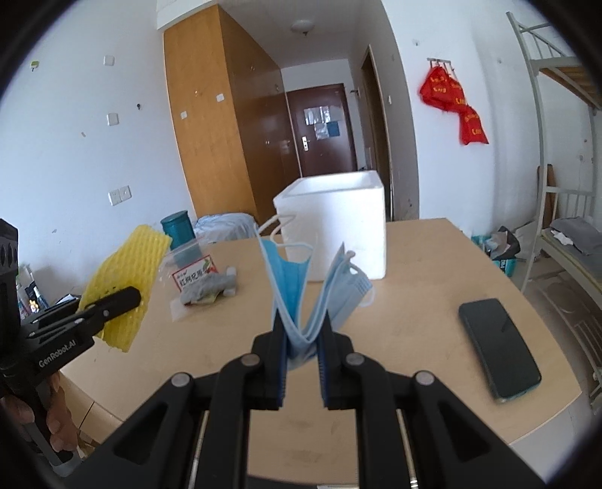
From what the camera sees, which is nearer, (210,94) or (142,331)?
(142,331)

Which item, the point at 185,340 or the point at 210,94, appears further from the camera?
the point at 210,94

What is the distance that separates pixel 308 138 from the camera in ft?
12.09

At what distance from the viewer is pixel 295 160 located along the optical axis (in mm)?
3631

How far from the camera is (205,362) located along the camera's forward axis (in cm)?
28.5

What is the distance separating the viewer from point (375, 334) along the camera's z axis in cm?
28.2

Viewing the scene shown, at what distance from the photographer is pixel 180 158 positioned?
1.65m

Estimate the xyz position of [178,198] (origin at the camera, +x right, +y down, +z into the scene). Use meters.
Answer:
(-1.004, -0.465, 1.642)

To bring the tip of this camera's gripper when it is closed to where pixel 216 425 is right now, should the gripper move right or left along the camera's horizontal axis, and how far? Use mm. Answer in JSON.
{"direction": "left", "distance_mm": 24}

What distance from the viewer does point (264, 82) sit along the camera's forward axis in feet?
7.15

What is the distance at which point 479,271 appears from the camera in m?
0.34

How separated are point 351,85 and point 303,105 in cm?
93.2

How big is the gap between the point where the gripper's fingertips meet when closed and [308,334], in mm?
31

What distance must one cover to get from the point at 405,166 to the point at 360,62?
1.78 meters

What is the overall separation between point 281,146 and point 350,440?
10.233 ft

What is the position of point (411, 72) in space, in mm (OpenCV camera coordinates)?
(740, -1248, 1053)

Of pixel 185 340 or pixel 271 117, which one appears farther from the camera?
pixel 271 117

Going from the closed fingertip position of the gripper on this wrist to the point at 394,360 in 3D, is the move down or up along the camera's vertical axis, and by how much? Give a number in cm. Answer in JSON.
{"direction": "down", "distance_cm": 8.8}

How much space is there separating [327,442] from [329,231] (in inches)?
11.52

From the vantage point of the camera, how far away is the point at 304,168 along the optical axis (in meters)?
3.95

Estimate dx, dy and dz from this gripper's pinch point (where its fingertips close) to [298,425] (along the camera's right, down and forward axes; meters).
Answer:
(-0.004, 0.137, 0.061)

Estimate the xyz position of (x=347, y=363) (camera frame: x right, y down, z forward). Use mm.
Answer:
(17, 39, 76)

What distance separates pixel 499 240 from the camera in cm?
131.7

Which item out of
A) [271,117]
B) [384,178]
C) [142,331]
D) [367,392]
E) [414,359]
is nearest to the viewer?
[367,392]

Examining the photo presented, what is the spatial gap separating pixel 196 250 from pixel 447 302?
0.49 m

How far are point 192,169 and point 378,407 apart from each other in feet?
6.70

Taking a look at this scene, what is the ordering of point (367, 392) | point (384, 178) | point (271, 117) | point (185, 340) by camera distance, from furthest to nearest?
point (384, 178)
point (271, 117)
point (185, 340)
point (367, 392)
